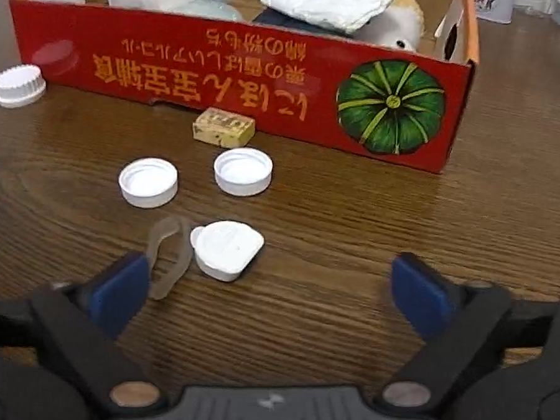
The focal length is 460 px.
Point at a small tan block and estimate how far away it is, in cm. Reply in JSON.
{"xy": [223, 126], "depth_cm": 26.9}
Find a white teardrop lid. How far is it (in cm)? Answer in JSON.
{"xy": [226, 249], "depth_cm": 19.3}
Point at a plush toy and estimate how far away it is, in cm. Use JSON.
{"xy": [396, 23], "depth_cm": 31.7}
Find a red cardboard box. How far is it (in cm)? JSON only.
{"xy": [246, 79], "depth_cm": 26.5}
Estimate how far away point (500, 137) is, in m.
0.295
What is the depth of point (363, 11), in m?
0.265
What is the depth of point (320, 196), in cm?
23.9
